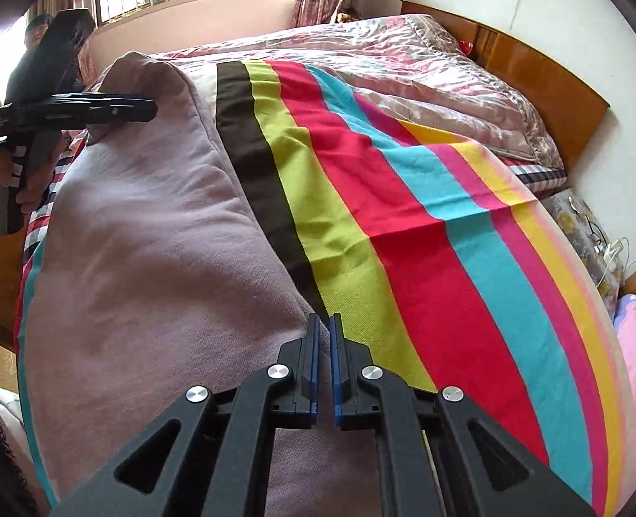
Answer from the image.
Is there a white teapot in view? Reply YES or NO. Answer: NO
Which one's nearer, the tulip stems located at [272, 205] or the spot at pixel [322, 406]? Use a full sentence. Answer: I can't tell, because I don't see any tulip stems.
